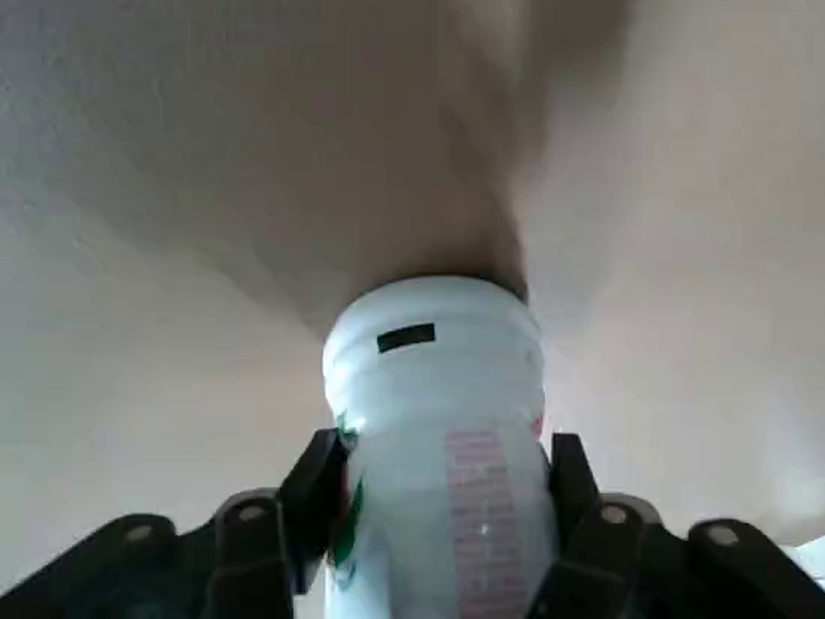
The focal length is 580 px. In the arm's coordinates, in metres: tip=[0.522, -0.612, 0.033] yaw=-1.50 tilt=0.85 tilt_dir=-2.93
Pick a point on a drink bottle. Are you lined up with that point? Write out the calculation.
Drink bottle: at (437, 396)
Going straight down, the gripper lands at: (435, 335)
Error right in the image ≈ 0.000 m
Error up in the image ≈ 0.028 m (measured parallel to the ground, though from here the point appears below the landing spot)
Image right, in the arm's axes = (cos(yaw), sin(yaw)) = (cos(-1.50), sin(-1.50)) = (0.071, -0.997)
Image up, in the arm's axes = (-sin(yaw), cos(yaw)) = (0.997, 0.071)
Move = error right * image right + error up * image up = 0.000 * (0.071, -0.997) + 0.028 * (0.997, 0.071) = (0.028, 0.002) m
Goal = tip + move = (0.522, -0.612) + (0.028, 0.002) = (0.550, -0.610) m
Distance to move = sqrt(0.028^2 + 0.002^2) = 0.028 m
Lined up (within 0.02 m)? 0.028 >= 0.02, so no
